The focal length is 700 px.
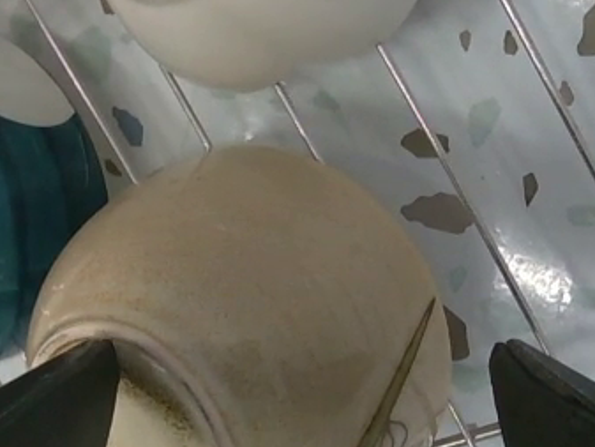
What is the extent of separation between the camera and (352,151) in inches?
8.32

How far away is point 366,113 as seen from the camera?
20.6 centimetres

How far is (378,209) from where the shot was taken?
17.6 cm

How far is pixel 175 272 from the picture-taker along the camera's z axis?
0.144 meters

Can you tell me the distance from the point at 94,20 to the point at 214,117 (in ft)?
0.178

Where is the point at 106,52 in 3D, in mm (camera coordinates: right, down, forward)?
(-65, -58, 240)

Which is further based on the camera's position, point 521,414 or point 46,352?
point 46,352

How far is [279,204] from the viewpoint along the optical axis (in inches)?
6.28

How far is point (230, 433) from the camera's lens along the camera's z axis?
0.139 meters

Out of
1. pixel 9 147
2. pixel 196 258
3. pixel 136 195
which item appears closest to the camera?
pixel 196 258

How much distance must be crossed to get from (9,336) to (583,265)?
0.548ft

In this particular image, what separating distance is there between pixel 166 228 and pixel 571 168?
108 mm

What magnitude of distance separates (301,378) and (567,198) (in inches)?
3.76

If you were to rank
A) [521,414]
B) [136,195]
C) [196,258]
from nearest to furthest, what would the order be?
[521,414] → [196,258] → [136,195]

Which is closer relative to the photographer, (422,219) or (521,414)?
(521,414)

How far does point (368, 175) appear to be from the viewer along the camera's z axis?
0.693ft

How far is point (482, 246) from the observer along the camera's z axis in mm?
202

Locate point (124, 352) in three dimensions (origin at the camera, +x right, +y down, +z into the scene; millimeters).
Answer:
(-36, 27, 146)

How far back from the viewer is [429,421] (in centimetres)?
17.3

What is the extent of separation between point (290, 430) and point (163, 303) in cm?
3.7

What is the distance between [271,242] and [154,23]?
5.7 cm

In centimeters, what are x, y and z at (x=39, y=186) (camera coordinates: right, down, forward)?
(-7.3, -1.0, 19.7)

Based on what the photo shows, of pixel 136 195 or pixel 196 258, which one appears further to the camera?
pixel 136 195
